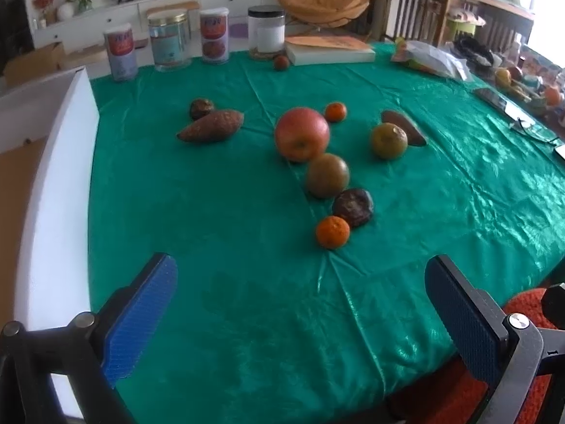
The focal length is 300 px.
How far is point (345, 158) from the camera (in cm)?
39.7
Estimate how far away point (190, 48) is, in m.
0.601
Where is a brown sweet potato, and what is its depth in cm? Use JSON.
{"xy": [215, 127], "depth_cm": 38.5}
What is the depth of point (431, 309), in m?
0.237
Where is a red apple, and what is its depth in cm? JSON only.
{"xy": [301, 134], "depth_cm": 34.6}
